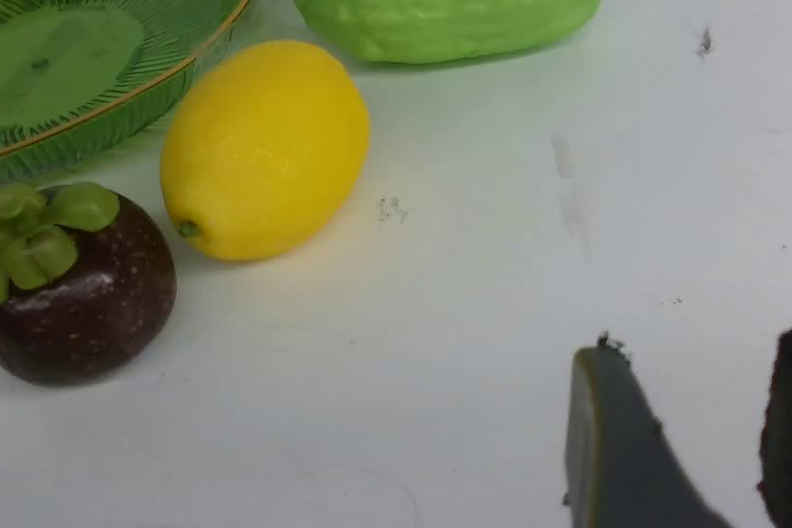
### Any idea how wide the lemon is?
8.0cm

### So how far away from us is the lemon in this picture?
27.2cm

